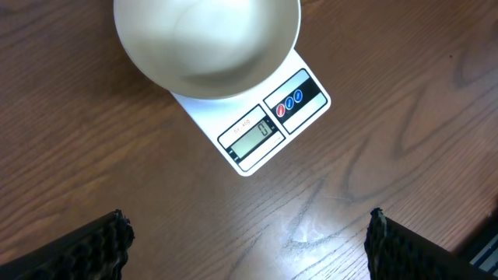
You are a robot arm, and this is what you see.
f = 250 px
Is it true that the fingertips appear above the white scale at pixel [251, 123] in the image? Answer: No.
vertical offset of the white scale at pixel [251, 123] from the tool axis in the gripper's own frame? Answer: Down: 46 mm.
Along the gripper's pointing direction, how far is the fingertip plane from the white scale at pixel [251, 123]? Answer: 216 mm.
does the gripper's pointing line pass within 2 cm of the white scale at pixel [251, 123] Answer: No.
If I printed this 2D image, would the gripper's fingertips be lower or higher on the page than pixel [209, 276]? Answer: Higher.
